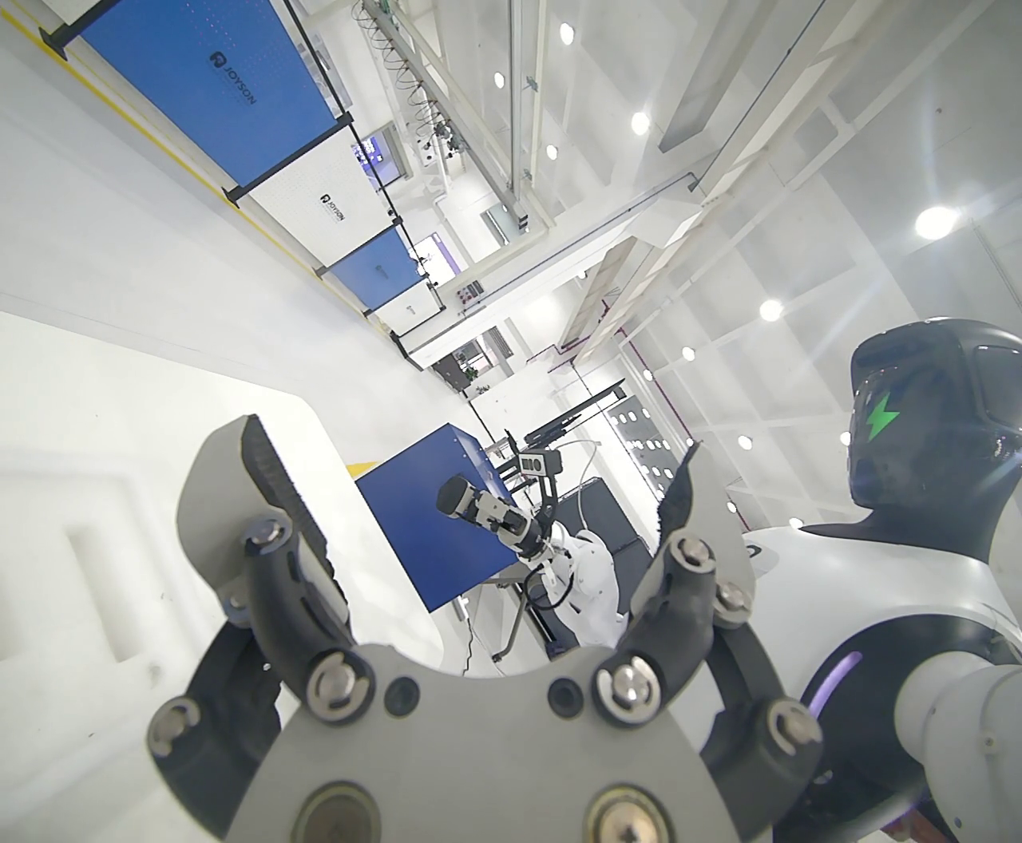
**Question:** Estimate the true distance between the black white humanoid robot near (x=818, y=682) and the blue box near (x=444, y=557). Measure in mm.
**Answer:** 803

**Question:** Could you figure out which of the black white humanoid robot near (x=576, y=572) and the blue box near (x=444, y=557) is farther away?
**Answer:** blue box

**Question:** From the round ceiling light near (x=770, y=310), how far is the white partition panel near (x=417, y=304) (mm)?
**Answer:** 4384

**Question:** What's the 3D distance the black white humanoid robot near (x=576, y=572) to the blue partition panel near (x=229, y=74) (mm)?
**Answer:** 3430

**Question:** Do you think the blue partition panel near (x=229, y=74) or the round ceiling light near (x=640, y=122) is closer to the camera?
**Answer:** blue partition panel

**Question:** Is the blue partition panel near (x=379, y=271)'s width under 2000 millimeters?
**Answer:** Yep

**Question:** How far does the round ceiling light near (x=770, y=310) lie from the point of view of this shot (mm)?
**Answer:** 4374

